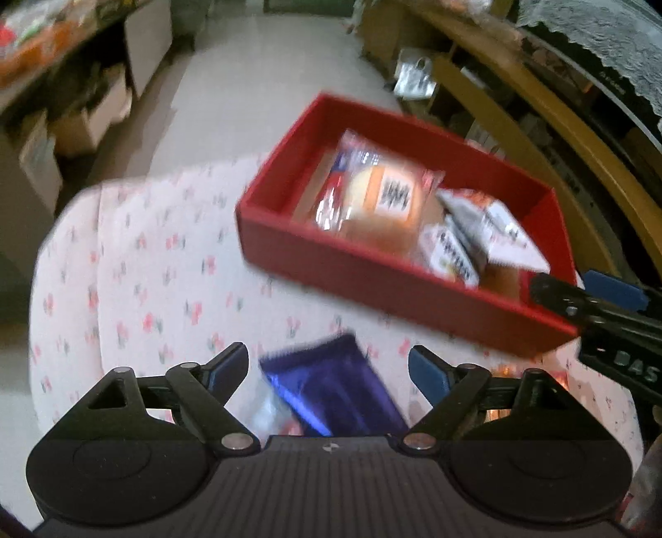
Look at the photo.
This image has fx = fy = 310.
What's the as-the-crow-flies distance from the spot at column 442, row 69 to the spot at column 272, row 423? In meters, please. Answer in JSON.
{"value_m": 0.785}
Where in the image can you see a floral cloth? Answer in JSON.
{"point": [145, 269]}
